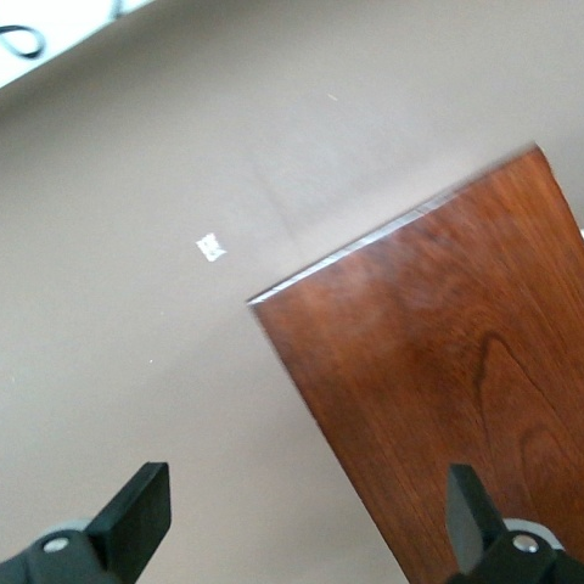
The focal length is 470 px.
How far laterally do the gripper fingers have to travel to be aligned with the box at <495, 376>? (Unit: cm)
13.5 centimeters to the right, roughly.
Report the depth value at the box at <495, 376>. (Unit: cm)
The camera is 37.6 centimeters from the box at <495, 376>.
